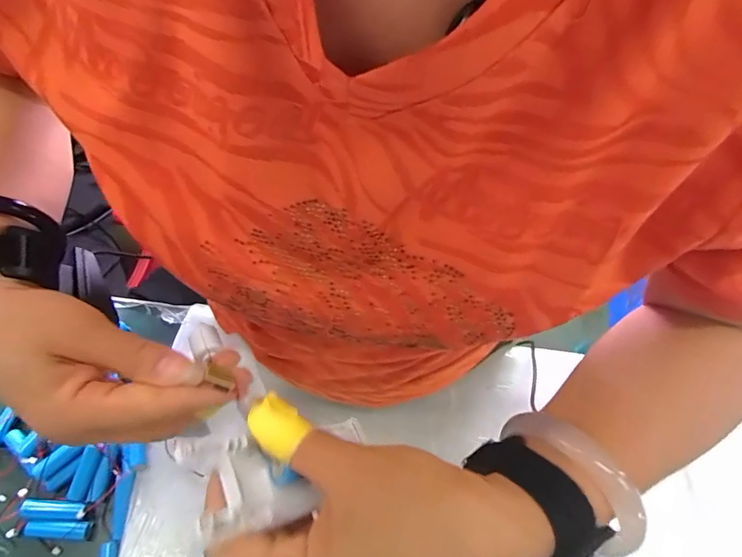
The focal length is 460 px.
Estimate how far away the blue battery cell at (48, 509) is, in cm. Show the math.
Edge pixels: (18, 509), (85, 511)
Physical size ≈ 5.6 cm
Apparent size = √((85 - 18)² + (511 - 509)²) = 67 px
Distance from the camera = focal length × physical size / apparent size = 460 × 5.6 / 67 = 38.4 cm
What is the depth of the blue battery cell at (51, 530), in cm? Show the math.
Edge pixels: (21, 529), (92, 530)
Physical size ≈ 5.9 cm
Apparent size = √((92 - 21)² + (530 - 529)²) = 71 px
Distance from the camera = focal length × physical size / apparent size = 460 × 5.9 / 71 = 38.2 cm
